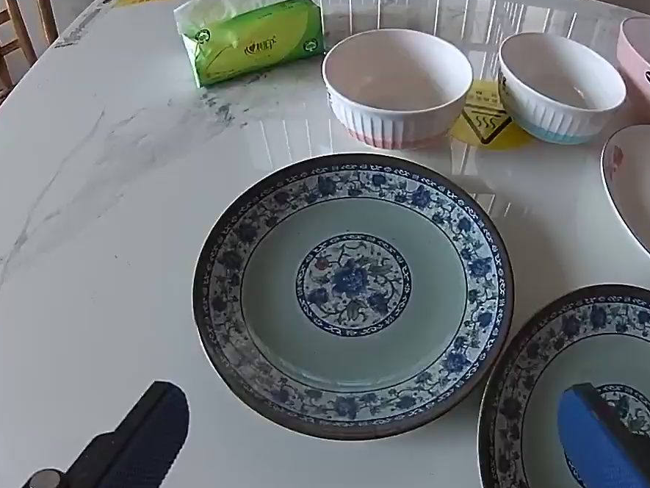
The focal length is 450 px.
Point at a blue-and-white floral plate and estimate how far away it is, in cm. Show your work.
Position in the image: (356, 285)
Endpoints: (193, 296), (512, 296)
Size in the image = 512 − 193 = 319 px
Actual size ≈ 19.5 cm
Depth = focal length × actual size / size in the image = 450 × 19.5 / 319 = 27.5 cm
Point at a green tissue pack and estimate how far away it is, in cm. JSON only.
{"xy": [230, 36], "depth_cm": 37.4}
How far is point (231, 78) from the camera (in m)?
0.408
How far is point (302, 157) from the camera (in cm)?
35.2
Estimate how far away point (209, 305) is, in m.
0.262
